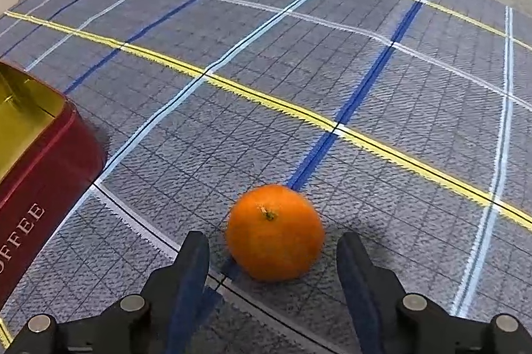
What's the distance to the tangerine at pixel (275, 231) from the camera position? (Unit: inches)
About 4.8 inches.
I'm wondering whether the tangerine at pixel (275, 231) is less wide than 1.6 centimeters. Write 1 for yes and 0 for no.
0
